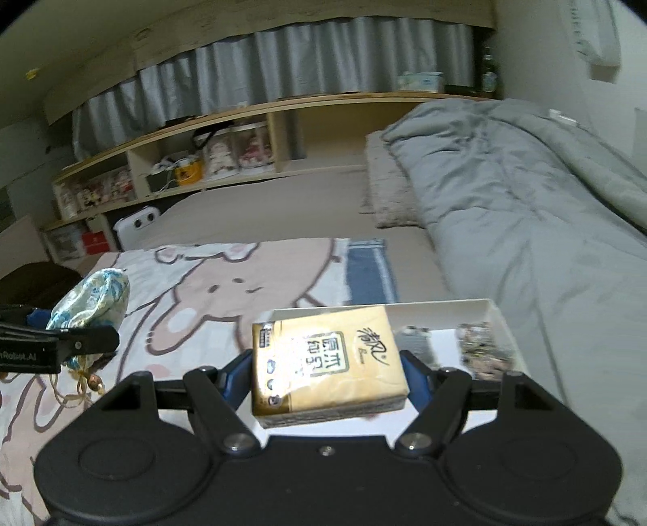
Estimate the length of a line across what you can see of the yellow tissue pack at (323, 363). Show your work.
Physical size: about 6.1 cm
Edge pixels: (252, 372), (399, 355)
Apparent size = sqrt((399 - 252)^2 + (372 - 355)^2) = 148 px
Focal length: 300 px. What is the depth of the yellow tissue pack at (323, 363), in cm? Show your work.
Distance = focal length * physical size / apparent size = 300 * 6.1 / 148 = 12.4 cm
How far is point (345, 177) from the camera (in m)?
1.041
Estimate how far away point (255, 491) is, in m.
0.042
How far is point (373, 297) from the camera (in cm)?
49.8
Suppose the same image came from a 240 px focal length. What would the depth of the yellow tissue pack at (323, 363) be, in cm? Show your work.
Distance = focal length * physical size / apparent size = 240 * 6.1 / 148 = 9.9 cm
